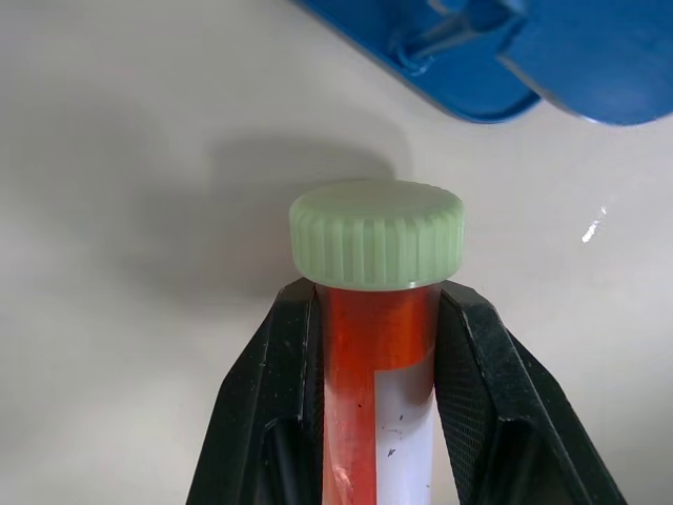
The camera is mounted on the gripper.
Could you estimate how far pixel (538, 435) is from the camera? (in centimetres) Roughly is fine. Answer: 6cm
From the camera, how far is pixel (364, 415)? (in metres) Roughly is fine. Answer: 0.09m
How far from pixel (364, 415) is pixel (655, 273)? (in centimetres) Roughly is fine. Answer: 9cm
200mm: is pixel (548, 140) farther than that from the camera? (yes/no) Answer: No
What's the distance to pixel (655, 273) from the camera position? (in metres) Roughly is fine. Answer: 0.11m
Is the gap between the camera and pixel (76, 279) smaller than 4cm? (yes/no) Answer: No
